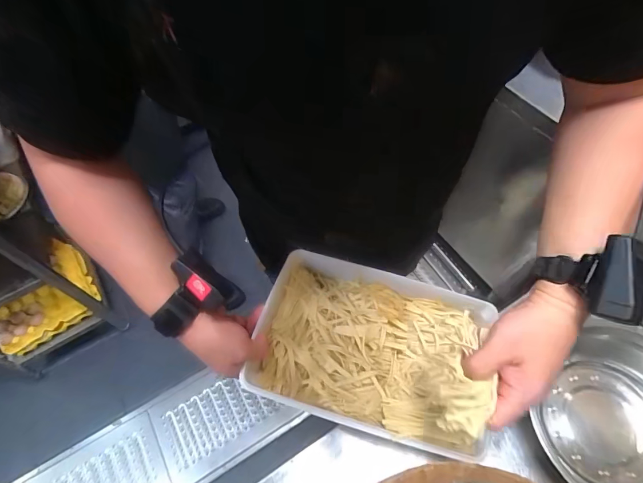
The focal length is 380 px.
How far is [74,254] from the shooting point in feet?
4.388

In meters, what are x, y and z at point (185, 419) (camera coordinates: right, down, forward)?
(-0.446, 0.582, 1.230)

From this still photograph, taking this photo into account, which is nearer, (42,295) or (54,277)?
(54,277)

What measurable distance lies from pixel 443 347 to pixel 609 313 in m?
0.210

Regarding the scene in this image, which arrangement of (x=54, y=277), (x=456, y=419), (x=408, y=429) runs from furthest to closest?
(x=54, y=277) > (x=408, y=429) > (x=456, y=419)

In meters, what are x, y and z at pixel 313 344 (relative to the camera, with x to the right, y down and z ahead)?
(-0.011, 0.141, 0.514)

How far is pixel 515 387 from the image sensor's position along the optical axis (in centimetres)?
32.9

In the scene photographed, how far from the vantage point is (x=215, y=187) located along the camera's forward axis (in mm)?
1630

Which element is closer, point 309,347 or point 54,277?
point 309,347

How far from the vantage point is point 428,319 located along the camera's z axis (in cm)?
51.8

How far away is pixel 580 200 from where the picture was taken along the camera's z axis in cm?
35.7

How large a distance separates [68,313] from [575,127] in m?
1.383

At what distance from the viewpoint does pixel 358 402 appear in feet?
1.453

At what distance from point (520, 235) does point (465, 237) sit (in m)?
0.183

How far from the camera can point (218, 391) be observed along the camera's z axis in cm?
127.0

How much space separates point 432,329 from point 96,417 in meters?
1.225

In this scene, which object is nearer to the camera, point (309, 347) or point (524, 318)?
point (524, 318)

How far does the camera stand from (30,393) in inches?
53.59

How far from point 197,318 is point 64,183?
7.56 inches

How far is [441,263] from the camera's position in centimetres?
148.1

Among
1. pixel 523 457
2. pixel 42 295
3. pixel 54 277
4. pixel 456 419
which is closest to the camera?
pixel 456 419

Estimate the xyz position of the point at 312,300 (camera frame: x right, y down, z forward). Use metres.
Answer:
(-0.012, 0.083, 0.531)

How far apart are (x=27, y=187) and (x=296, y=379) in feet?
3.821
